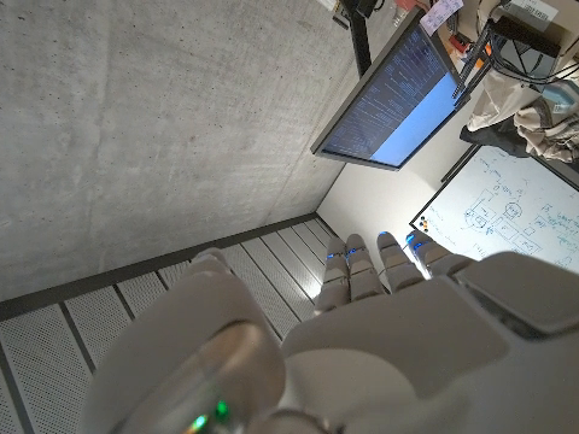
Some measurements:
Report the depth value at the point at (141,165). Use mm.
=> 1161
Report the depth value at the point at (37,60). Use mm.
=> 778
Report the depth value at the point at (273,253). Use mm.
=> 2015
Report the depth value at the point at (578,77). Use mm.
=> 575
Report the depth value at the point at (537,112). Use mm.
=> 931
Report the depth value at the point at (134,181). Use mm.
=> 1189
